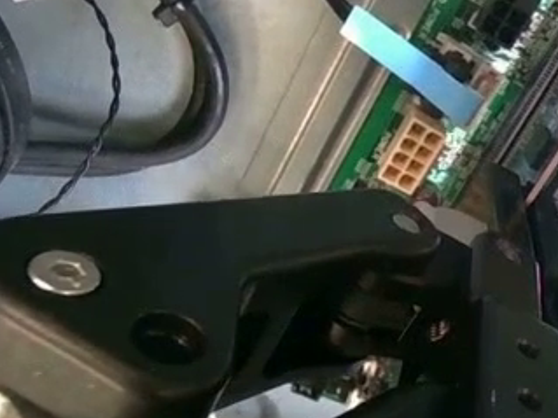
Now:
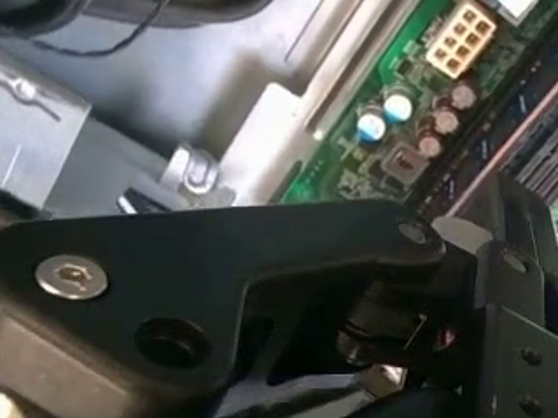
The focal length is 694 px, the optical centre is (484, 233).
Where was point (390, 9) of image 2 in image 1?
[338, 130]
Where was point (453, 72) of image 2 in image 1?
[408, 188]
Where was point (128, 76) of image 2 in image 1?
hidden
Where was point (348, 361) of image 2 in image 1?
on the gripper
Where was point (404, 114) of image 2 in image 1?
hidden
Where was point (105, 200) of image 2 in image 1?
hidden
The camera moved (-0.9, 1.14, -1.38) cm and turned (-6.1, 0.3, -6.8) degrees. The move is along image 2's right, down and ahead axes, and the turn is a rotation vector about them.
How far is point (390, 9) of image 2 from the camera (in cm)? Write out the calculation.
Match in image 1: (338, 130)
Lens distortion: small
Without the rotation = (338, 130) rotated by (6.1, -0.3, 6.8) degrees = (349, 36)
Parallax in x = 349 - 390 = -41 px
Pixels from centre = 349 - 484 = -135 px
Depth = (focal length * move right - pixels from centre * move ahead) / parallax = (694 * (-0.9) - (-135) * (-1.38)) / (-41) = (-624.6 - 186.3) / (-41) = -810.9 / (-41) = 19.8 cm
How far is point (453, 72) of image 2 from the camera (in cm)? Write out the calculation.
Match in image 1: (408, 188)
Lens distortion: small
Without the rotation = (408, 188) rotated by (6.1, -0.3, 6.8) degrees = (414, 104)
Parallax in x = 414 - 453 = -39 px
Pixels from centre = 414 - 484 = -70 px
Depth = (focal length * move right - pixels from centre * move ahead) / parallax = (694 * (-0.9) - (-70) * (-1.38)) / (-39) = (-624.6 - 96.6) / (-39) = -721.2 / (-39) = 18.5 cm
